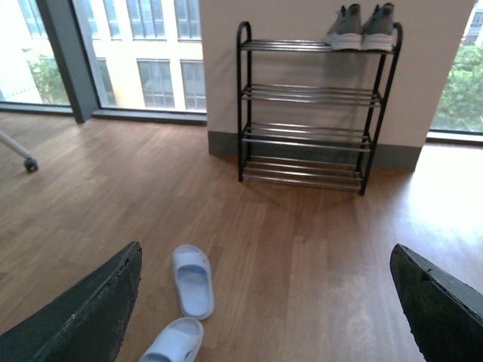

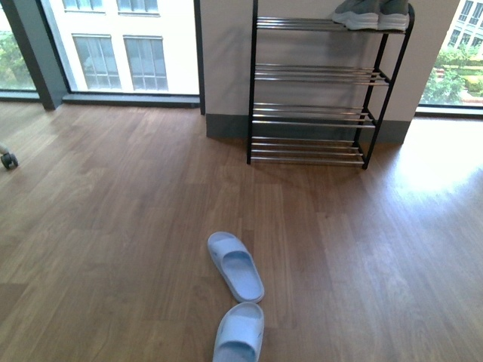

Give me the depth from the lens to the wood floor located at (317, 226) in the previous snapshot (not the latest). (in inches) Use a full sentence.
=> The camera is separated from the wood floor located at (317, 226) in the previous snapshot (not the latest) by 35.5in.
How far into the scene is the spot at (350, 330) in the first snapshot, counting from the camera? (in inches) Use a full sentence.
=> The distance from the camera to the spot at (350, 330) in the first snapshot is 24.8in.
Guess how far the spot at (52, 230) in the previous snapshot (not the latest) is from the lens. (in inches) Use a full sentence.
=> From where the picture was taken, the spot at (52, 230) in the previous snapshot (not the latest) is about 35.0in away.
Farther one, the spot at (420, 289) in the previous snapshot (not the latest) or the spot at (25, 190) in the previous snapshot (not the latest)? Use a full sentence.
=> Seen from the camera, of the spot at (420, 289) in the previous snapshot (not the latest) and the spot at (25, 190) in the previous snapshot (not the latest) the further one is the spot at (25, 190) in the previous snapshot (not the latest).
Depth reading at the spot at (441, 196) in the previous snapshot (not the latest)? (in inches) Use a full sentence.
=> Relative to the camera, the spot at (441, 196) in the previous snapshot (not the latest) sits at a depth of 41.0in.
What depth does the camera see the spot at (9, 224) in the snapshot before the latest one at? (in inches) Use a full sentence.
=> In camera coordinates, the spot at (9, 224) in the snapshot before the latest one has a depth of 36.0in.
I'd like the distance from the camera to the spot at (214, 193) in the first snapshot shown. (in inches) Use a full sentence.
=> Judging by eye, the spot at (214, 193) in the first snapshot shown is 41.2in from the camera.
